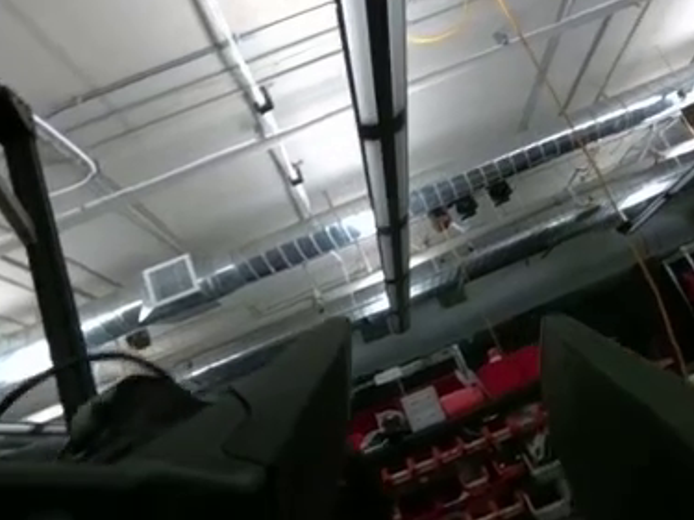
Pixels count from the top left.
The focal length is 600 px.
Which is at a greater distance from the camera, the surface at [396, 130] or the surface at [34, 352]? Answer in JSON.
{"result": "surface at [34, 352]"}
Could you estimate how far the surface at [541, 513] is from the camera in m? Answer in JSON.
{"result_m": 2.13}
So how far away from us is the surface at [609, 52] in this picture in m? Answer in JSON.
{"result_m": 4.00}
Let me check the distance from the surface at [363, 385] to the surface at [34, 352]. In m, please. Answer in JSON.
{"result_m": 2.39}
